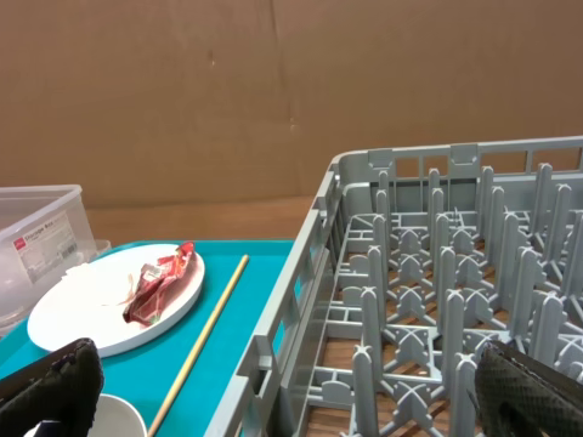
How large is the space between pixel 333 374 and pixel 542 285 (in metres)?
0.20

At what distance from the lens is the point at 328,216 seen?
1.286 feet

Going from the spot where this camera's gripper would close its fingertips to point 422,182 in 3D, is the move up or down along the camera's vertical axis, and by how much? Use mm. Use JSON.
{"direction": "up", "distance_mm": 78}

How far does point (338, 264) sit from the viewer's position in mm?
419

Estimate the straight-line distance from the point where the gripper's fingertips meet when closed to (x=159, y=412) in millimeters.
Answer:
254

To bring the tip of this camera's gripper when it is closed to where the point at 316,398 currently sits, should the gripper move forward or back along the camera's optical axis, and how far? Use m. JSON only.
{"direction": "forward", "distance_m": 0.185}

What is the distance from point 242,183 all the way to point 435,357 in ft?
1.44

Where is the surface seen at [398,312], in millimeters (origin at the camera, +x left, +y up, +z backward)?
(-93, -81, -341)

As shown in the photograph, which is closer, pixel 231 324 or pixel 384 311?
pixel 384 311

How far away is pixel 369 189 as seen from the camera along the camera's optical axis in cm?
48.9

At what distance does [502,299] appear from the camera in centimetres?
34.3

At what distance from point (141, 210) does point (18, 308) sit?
0.933 ft

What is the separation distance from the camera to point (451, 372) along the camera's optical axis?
10.44 inches

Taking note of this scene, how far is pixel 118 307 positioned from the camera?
428mm

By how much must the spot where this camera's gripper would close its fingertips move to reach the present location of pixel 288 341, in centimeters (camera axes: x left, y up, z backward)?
(0.1, -4.5, -16.0)

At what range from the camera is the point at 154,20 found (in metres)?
0.56

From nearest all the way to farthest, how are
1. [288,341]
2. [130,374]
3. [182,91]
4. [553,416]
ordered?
1. [553,416]
2. [288,341]
3. [130,374]
4. [182,91]

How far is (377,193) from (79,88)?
50.8 centimetres

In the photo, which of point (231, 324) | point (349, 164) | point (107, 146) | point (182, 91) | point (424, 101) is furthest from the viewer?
point (107, 146)

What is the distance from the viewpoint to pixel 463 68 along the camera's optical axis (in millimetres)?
513

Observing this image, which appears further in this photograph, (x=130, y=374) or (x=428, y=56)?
(x=428, y=56)

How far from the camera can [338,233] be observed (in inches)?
17.46

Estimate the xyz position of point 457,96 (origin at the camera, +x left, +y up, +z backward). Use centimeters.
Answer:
(-22.3, 16.4, -53.0)

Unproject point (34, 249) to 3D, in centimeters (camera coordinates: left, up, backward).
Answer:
(29.7, -3.6, -45.0)

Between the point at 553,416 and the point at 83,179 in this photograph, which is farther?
the point at 83,179

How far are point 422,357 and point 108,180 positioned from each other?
62.2cm

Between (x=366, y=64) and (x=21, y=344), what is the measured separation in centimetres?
52.6
